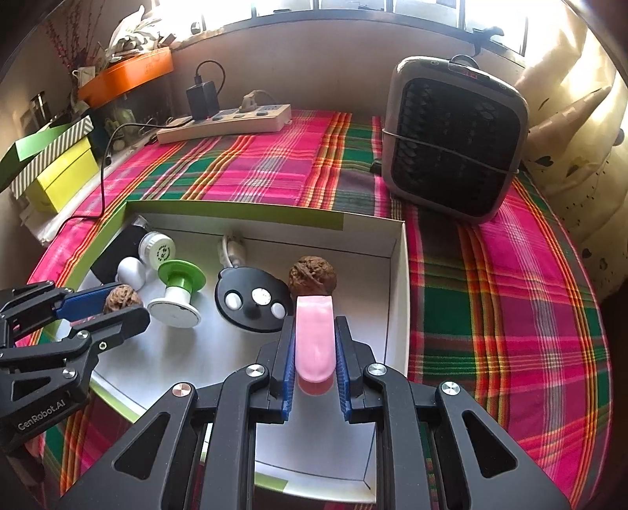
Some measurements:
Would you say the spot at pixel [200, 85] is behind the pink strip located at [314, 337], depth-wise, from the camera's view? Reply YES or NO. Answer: YES
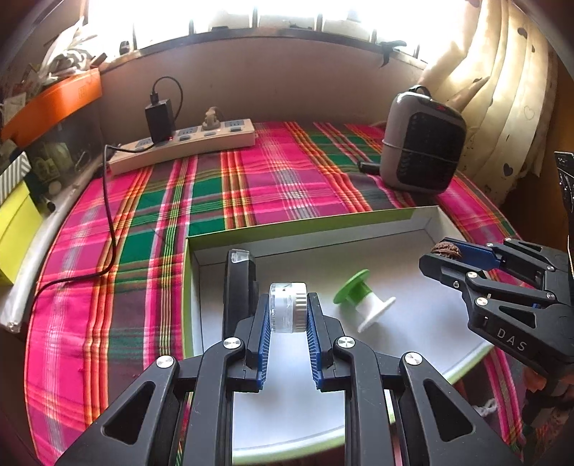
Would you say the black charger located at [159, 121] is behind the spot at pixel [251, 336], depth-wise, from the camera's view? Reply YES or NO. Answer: YES
